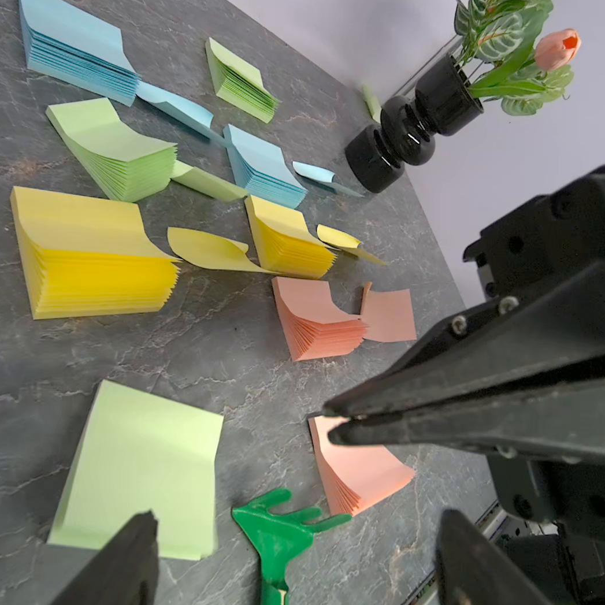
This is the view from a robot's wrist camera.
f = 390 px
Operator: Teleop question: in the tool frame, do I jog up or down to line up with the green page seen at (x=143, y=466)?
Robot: Down
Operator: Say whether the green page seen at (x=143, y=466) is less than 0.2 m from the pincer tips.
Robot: Yep
